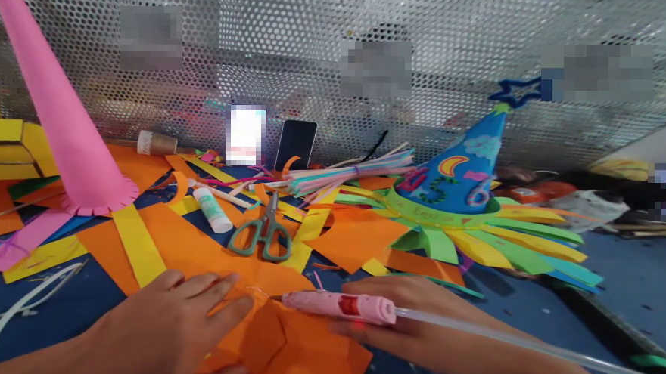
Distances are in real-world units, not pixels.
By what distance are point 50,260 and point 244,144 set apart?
1.292 ft

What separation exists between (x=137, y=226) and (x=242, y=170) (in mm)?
268

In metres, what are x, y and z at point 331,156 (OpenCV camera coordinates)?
(-0.008, -0.094, 0.586)

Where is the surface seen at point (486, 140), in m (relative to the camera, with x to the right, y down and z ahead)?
(0.182, -0.077, 0.394)

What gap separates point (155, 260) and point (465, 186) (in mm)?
443

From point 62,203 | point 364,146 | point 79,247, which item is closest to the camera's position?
point 79,247

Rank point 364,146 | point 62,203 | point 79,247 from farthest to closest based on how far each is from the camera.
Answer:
1. point 364,146
2. point 62,203
3. point 79,247

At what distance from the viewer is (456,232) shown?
1.388 feet

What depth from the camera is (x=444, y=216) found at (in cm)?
42.3

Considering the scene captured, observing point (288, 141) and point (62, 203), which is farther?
point (288, 141)

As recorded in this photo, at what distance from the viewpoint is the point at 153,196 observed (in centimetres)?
33.1

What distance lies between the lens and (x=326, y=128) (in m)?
0.53

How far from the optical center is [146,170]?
1.239 feet

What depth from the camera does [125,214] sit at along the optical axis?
0.27m

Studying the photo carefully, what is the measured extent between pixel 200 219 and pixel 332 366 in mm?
272

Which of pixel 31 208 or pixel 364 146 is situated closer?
pixel 31 208

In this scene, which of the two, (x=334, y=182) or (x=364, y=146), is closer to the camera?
(x=334, y=182)

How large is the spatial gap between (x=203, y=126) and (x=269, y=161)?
0.18 meters

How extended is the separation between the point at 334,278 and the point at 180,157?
0.42m

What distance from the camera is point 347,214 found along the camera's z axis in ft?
1.33

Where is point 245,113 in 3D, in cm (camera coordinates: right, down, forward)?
(-17.4, -20.0, 46.1)

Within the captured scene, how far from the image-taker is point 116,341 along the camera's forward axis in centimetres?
11.6

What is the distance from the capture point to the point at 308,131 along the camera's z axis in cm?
51.6
